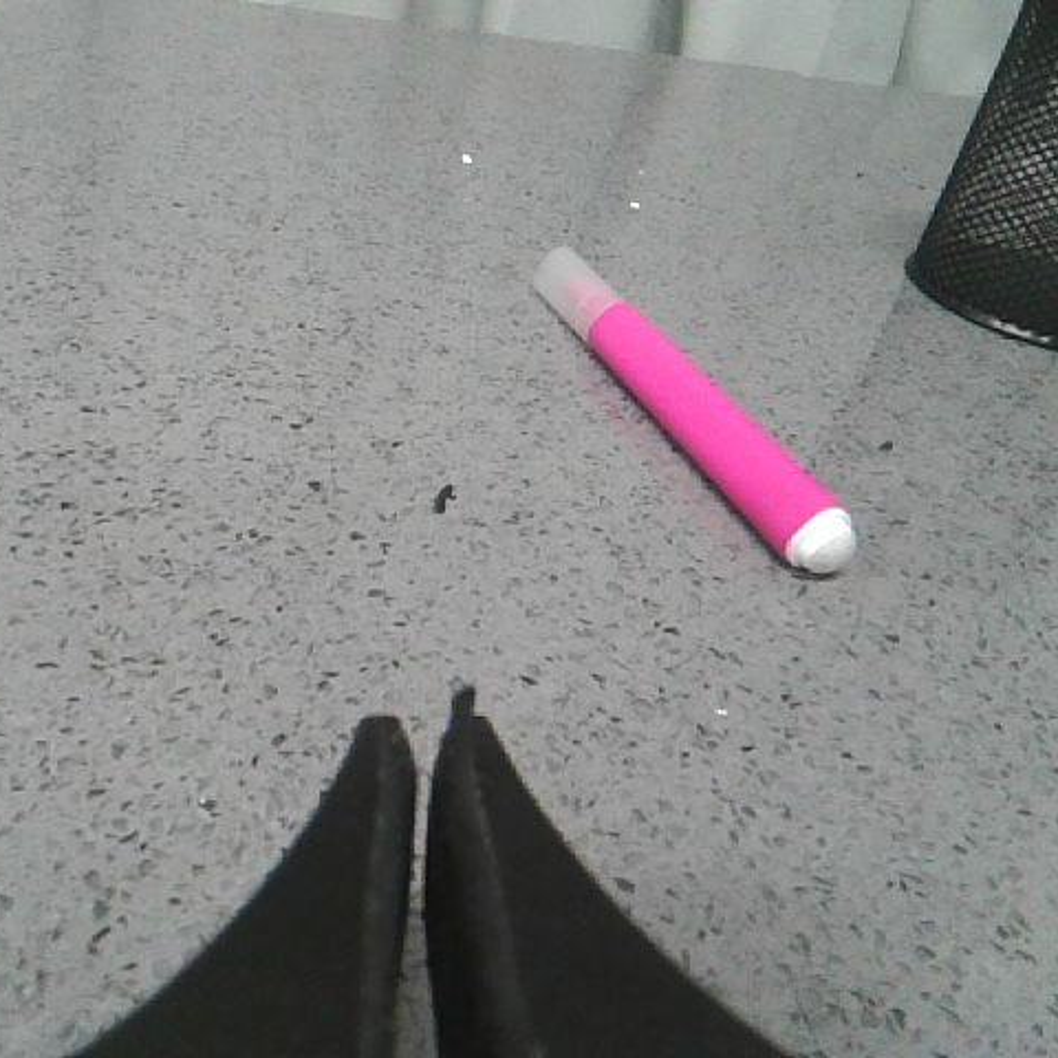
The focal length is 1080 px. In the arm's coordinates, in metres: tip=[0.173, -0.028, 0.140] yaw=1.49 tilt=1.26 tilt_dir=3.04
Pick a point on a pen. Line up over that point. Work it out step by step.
Pen: pixel (796, 516)
Where the gripper would land: (391, 995)
Gap right in the image ~ 0.081 m
Gap up in the image ~ 0.103 m
Image right, in the arm's axes = (cos(yaw), sin(yaw)) = (cos(1.49), sin(1.49)) = (0.081, 0.997)
Image up, in the arm's axes = (-sin(yaw), cos(yaw)) = (-0.997, 0.081)
Move = gap right * image right + gap up * image up = 0.081 * (0.081, 0.997) + 0.103 * (-0.997, 0.081) = (-0.096, 0.089) m
New position = tip + move = (0.173, -0.028) + (-0.096, 0.089) = (0.077, 0.061) m
Distance to move = sqrt((-0.096)**2 + 0.089**2) = 0.131 m
Lined up to begin with (within 0.02 m)? 0.131 >= 0.02, so no
